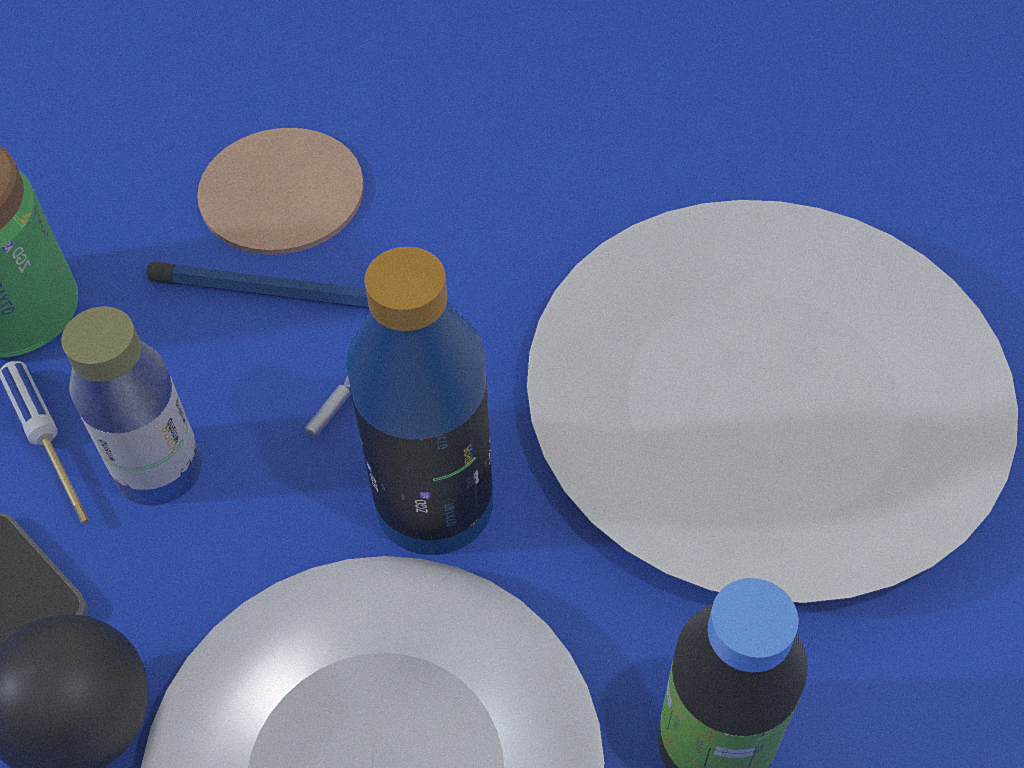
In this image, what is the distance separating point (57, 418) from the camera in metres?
0.66

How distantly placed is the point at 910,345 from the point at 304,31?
415 mm

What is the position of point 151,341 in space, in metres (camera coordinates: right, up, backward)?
(-0.187, 0.022, -0.690)

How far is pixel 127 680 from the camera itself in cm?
53.3

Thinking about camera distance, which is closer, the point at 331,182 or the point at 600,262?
the point at 600,262

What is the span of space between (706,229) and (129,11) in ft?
1.31

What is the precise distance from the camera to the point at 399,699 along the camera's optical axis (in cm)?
57.3

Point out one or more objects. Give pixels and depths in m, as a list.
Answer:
- bottle (734, 680): 0.470 m
- plate (772, 399): 0.658 m

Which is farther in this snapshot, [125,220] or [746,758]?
[125,220]

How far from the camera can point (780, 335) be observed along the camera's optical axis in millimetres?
680

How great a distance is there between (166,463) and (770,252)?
32.6cm

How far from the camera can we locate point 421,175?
75.3 cm

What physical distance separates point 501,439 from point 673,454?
0.08 metres

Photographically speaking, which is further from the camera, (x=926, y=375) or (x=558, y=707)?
(x=926, y=375)

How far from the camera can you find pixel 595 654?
0.59 meters

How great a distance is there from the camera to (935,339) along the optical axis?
666mm

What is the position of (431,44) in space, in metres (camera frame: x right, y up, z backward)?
(-0.049, 0.208, -0.815)

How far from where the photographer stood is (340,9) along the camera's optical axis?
835 mm
